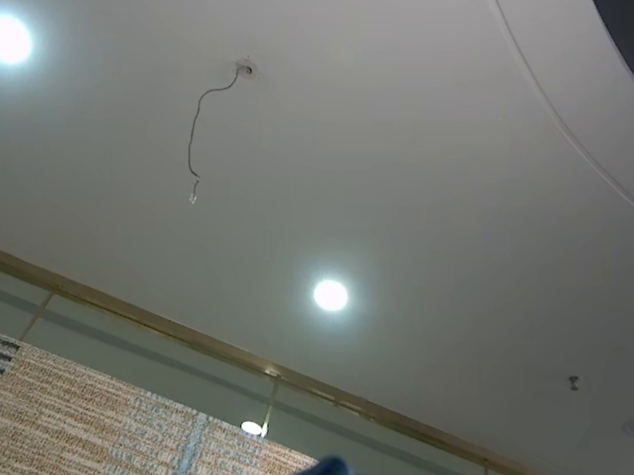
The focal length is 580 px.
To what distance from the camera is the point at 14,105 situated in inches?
79.67

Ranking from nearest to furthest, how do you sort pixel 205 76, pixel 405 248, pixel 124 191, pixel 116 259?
1. pixel 205 76
2. pixel 405 248
3. pixel 124 191
4. pixel 116 259

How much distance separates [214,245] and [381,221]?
691 millimetres

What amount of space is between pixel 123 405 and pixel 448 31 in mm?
1187

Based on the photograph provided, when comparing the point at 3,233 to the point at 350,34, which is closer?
the point at 350,34

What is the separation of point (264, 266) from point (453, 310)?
0.75 metres

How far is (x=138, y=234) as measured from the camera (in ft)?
7.70

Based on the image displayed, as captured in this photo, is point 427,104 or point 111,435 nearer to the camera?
point 111,435

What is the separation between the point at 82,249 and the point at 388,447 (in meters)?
1.60

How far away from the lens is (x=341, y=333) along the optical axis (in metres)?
2.48

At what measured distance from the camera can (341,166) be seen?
1866mm

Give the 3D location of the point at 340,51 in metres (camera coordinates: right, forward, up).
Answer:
(0.064, 1.581, 0.494)

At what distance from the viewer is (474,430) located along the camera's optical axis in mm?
2768

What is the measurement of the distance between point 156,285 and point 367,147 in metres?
1.22

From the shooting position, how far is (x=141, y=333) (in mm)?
2708

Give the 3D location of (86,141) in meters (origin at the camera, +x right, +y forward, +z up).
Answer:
(-0.817, 2.064, 0.327)

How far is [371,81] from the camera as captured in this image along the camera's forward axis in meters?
1.62

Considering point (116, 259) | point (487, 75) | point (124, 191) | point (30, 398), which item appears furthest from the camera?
point (116, 259)

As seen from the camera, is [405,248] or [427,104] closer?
[427,104]

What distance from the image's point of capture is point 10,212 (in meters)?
2.44

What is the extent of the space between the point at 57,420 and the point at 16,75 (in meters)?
1.63

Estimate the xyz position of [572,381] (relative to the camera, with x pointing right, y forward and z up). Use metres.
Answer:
(1.036, 2.360, -0.536)

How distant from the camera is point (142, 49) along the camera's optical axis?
1.73 m
